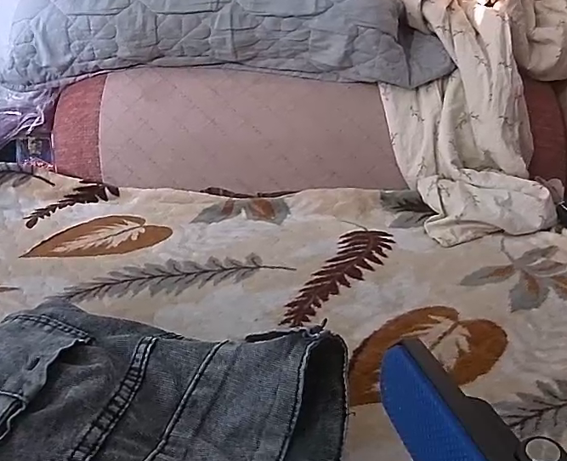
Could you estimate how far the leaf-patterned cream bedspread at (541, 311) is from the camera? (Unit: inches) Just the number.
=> 18.5
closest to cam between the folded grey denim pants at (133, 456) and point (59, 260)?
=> folded grey denim pants at (133, 456)
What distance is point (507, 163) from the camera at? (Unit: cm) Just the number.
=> 64.7
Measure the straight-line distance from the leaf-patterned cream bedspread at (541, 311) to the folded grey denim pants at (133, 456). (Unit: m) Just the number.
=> 0.401
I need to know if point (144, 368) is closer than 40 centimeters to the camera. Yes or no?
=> yes
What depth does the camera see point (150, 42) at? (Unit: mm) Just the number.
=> 687
